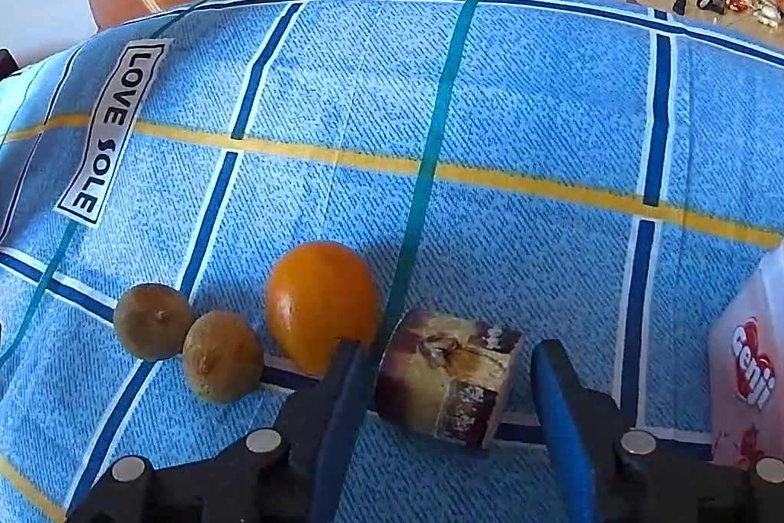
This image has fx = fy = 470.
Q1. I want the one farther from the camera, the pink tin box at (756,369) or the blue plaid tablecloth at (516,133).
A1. The blue plaid tablecloth.

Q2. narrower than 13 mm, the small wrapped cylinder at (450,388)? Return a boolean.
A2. False

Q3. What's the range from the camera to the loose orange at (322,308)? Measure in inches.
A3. 5 in.

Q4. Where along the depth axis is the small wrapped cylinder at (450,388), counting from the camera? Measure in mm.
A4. 104 mm.

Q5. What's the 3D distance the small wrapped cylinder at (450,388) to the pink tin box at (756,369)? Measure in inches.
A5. 3 in.

